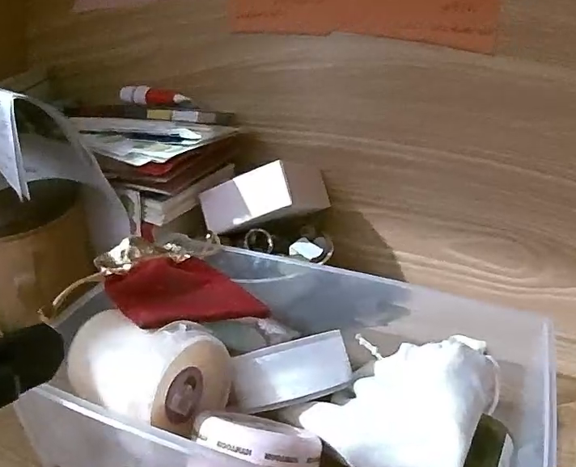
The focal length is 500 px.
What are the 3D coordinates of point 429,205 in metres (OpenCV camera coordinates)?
(0.106, -0.023, 0.370)

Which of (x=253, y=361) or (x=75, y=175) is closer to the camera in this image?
(x=253, y=361)

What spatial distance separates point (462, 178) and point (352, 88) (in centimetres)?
10.5

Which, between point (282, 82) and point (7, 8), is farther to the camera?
point (7, 8)

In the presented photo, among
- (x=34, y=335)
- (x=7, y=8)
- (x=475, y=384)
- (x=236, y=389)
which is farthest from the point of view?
(x=7, y=8)

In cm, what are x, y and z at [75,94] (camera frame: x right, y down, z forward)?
(-22.0, -15.2, 47.5)

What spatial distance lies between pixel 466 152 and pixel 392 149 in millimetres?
55

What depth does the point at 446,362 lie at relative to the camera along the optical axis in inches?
8.20

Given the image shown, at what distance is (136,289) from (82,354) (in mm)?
48

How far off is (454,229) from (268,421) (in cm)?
21.6

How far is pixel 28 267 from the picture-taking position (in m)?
0.283

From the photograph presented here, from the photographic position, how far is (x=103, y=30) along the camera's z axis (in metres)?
0.435

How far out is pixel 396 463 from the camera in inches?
7.46

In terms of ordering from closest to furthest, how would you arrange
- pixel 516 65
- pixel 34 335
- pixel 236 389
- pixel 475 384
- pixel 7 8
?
pixel 34 335 < pixel 475 384 < pixel 236 389 < pixel 516 65 < pixel 7 8

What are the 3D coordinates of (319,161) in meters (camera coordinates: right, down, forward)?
(0.024, -0.058, 0.396)

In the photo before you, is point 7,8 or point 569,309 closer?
point 569,309

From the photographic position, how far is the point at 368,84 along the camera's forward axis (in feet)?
1.172

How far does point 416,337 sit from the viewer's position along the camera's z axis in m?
0.293

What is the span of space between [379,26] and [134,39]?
224 millimetres

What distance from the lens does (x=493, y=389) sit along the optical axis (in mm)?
225

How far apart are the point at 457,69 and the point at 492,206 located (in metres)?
0.105

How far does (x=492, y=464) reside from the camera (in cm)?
19.8

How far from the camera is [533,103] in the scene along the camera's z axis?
1.014ft
